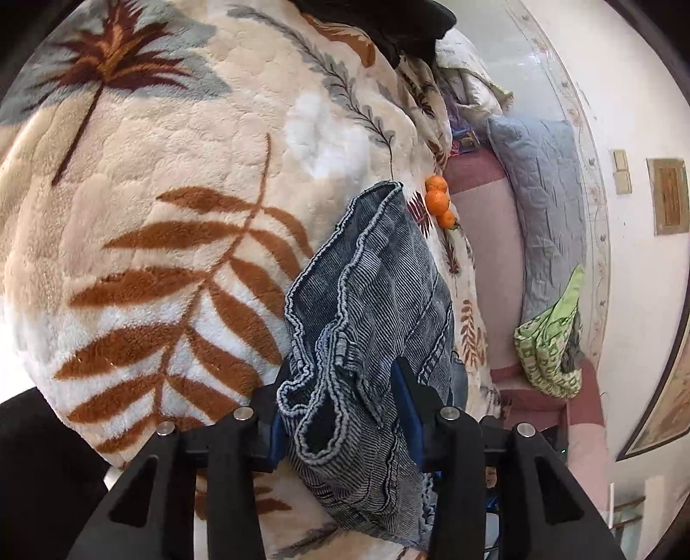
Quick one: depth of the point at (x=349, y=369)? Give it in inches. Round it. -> About 4 in from the camera.
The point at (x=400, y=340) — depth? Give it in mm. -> About 141 mm.
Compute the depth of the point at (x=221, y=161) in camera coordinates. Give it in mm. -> Its depth is about 93 mm.
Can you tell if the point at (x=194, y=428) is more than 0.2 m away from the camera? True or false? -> False
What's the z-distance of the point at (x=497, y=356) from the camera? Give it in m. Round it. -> The depth is 0.78 m.
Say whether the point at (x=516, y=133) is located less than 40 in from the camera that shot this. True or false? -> True
